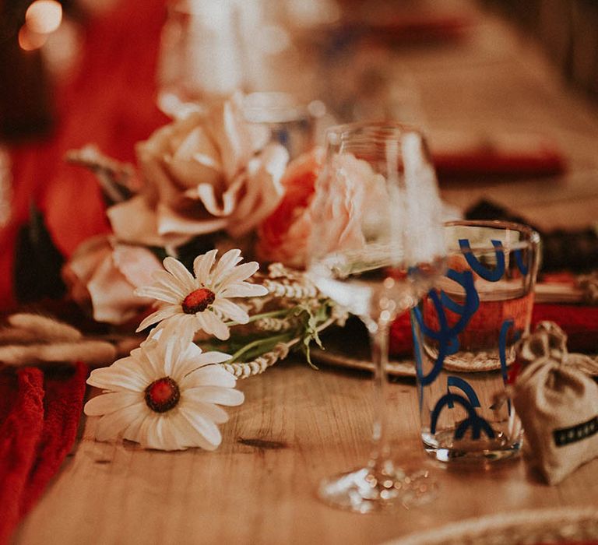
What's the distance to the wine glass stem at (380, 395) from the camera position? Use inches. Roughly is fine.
About 27in.

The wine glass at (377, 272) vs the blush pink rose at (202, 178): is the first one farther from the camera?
No.

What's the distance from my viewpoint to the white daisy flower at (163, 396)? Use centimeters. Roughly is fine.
The camera is 75cm from the white daisy flower at (163, 396).

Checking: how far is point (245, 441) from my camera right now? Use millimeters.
760mm, roughly.

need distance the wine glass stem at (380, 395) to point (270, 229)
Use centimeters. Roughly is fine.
It comes to 22cm.

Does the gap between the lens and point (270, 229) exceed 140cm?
No.

